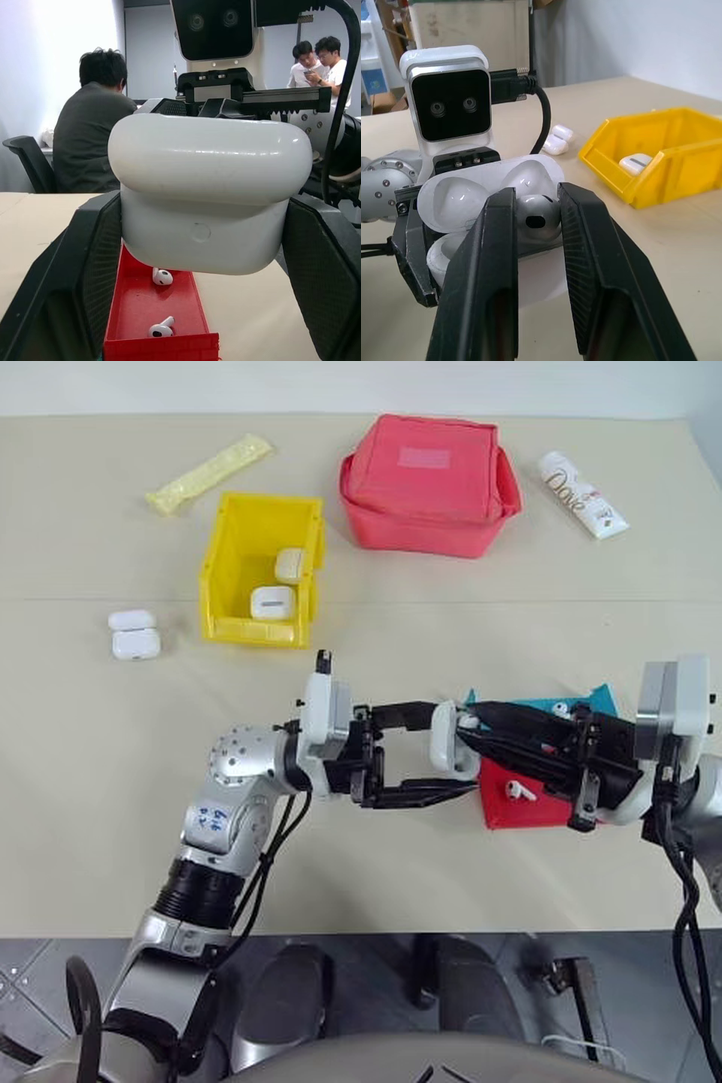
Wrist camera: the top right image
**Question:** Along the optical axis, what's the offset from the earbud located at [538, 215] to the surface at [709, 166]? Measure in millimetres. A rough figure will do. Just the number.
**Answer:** 254

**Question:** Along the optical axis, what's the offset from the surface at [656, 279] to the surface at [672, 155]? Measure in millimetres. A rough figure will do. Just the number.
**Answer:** 245

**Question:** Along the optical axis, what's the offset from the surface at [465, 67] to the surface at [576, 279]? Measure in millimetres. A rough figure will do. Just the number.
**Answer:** -74

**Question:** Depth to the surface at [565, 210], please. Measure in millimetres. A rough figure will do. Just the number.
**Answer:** 87

